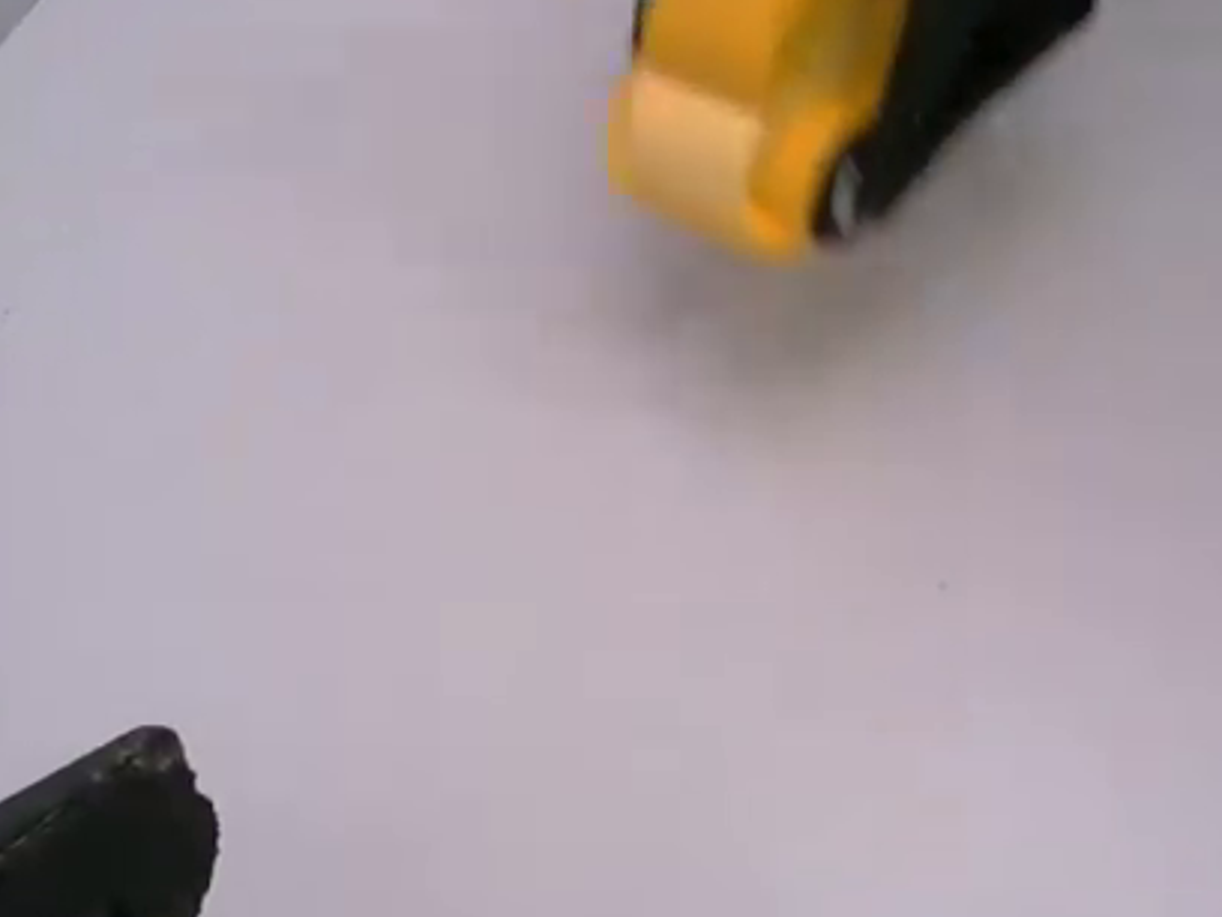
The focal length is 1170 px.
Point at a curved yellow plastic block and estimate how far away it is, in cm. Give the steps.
Location: (777, 1)
Endpoints: (644, 12), (877, 90)
Span in the image = √((877 − 644)² + (90 − 12)²) = 246 px
True span ≈ 5.1 cm
Distance = focal length × true span / span in the image = 1170 × 5.1 / 246 = 24.3 cm
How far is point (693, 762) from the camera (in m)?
0.248
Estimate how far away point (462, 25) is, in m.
0.412
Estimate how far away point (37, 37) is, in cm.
44.3
